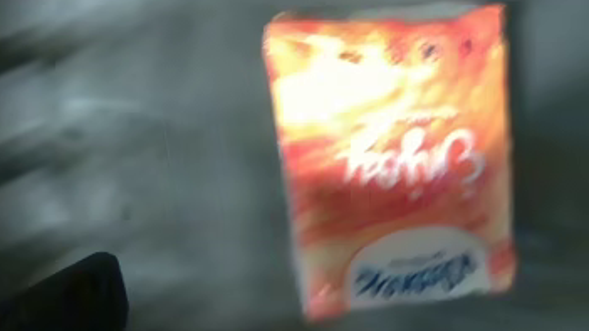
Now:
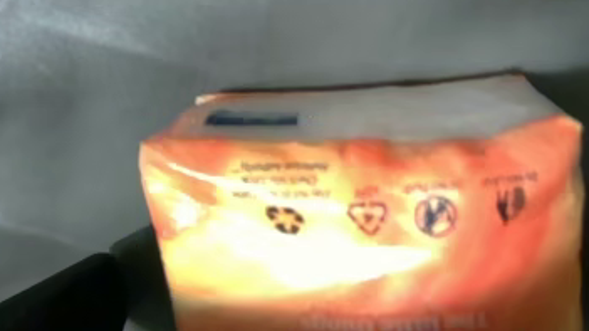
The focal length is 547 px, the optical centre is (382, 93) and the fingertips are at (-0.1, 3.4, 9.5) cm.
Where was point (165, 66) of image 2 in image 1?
[252, 2]
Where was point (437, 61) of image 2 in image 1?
out of view
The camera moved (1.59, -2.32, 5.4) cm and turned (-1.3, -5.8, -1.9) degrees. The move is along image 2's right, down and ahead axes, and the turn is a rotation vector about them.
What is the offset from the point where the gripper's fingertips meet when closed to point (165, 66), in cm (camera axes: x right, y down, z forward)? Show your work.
Match in image 1: (252, 2)
Lens distortion: small
Corrected for the turn = (252, 2) rotated by (1.3, 5.8, 1.9) degrees = (312, -12)
Disparity in x = 312 - 165 = 147 px
Pixels from centre = 312 - 382 = -70 px
Depth = (focal length * move right - pixels from centre * move ahead) / disparity = (547 * 1.59 - (-70) * 5.4) / 147 = (869.73 - (-378)) / 147 = 1247.73 / 147 = 8.5 cm
Right of the camera = (x - centre x) * depth / focal length = (165 - 382) * 8.5 / 547 = -3.4 cm
Down from the camera = (y - centre y) * depth / focal length = (66 - 93) * 8.5 / 547 = -0.4 cm
Offset = (right, down, depth) - fingertips = (-3.4, -0.4, 8.5) - (-0.1, 3.4, 9.5) = (-3.3, -3.8, -1.0) cm
If I closed now, would that point be between the fingertips? no
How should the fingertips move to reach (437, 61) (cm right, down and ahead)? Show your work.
Match in image 1: out of view, so can't triangulate
Depth ≈ 8.5 cm
Right of the camera = (x - centre x) * depth / focal length = (437 - 382) * 8.5 / 547 = 0.9 cm
Down from the camera = (y - centre y) * depth / focal length = (61 - 93) * 8.5 / 547 = -0.5 cm
Offset = (right, down, depth) - fingertips = (0.9, -0.5, 8.5) - (-0.1, 3.4, 9.5) = (1.0, -3.9, -1.0) cm
If I closed now, would that point be between the fingertips? no
